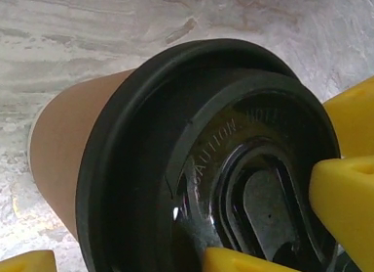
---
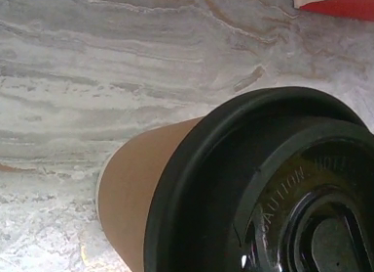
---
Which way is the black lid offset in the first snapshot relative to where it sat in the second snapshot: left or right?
left

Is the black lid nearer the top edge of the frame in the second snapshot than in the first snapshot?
no

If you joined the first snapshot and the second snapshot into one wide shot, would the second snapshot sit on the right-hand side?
no

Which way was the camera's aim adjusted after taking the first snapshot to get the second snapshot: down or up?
up

